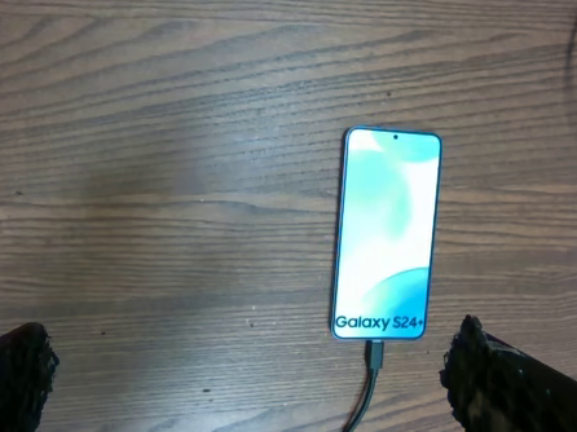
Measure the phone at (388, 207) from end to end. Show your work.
Real span ≈ 15.7 cm
Endpoints: (378, 338), (394, 129)
Span in the image = √((394 - 378)² + (338 - 129)²) = 210 px
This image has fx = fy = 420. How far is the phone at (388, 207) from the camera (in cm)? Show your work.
Depth = focal length · real span / span in the image = 420 · 15.7 / 210 = 31.4 cm
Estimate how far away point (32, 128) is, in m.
0.278
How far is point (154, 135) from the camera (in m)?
0.290
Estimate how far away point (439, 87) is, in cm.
31.9
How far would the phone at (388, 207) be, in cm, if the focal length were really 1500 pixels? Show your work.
Depth = focal length · real span / span in the image = 1500 · 15.7 / 210 = 112.1 cm
